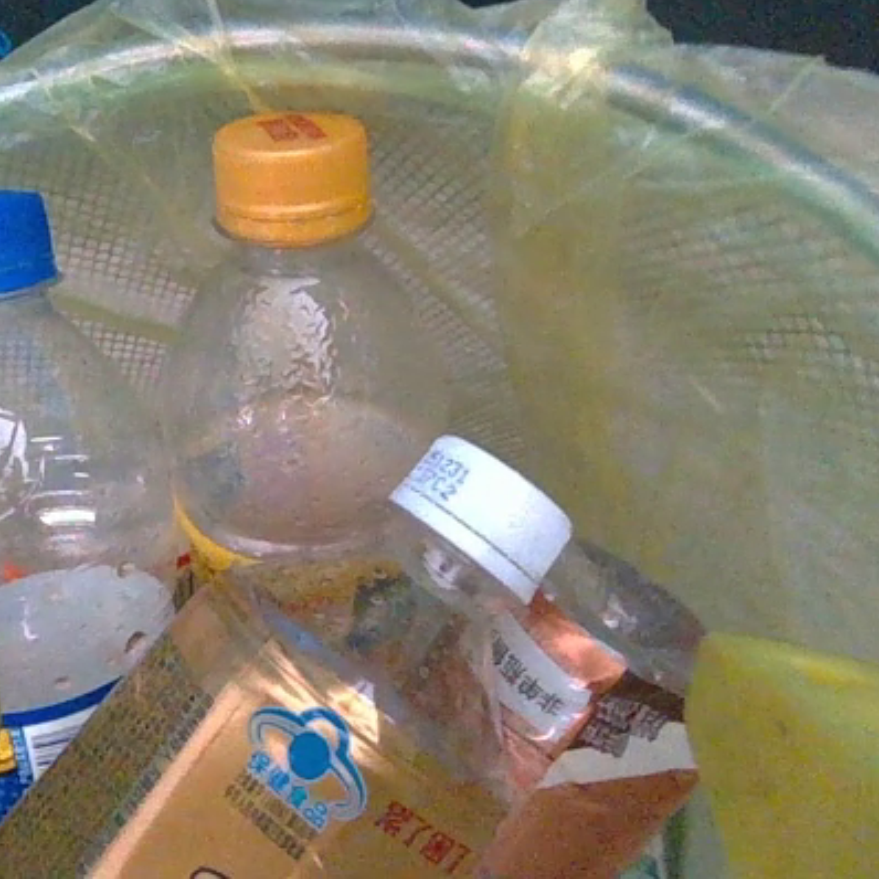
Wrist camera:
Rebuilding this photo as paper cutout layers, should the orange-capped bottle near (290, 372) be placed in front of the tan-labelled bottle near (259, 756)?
no

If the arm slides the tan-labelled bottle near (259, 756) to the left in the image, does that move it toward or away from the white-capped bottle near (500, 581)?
away from

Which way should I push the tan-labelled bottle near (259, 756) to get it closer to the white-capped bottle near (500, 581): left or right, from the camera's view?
right

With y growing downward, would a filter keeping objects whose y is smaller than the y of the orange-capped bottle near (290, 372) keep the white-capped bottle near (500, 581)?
no

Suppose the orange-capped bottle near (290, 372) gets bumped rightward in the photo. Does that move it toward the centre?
yes

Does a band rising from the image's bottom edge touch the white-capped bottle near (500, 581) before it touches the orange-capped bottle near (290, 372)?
yes

